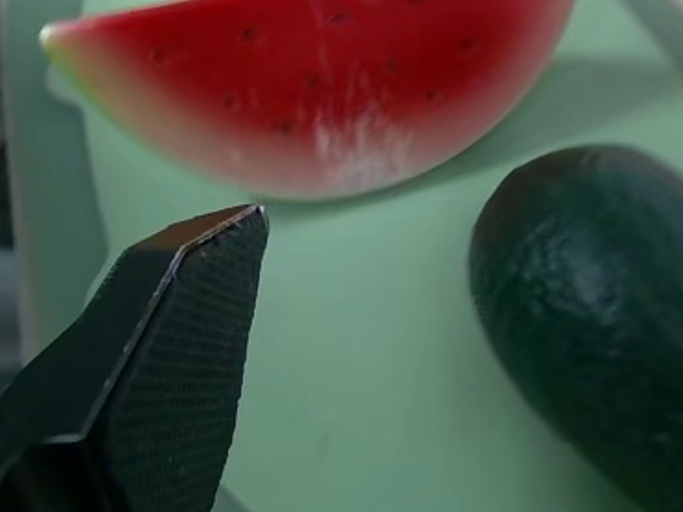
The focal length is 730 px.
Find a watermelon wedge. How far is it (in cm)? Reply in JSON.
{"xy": [337, 83], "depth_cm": 18.9}
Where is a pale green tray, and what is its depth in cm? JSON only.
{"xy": [431, 479], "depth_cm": 15.2}
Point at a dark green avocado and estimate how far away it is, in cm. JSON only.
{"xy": [632, 323], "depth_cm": 12.1}
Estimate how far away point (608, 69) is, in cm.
21.6
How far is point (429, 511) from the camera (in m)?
0.149
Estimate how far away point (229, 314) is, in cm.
8.4
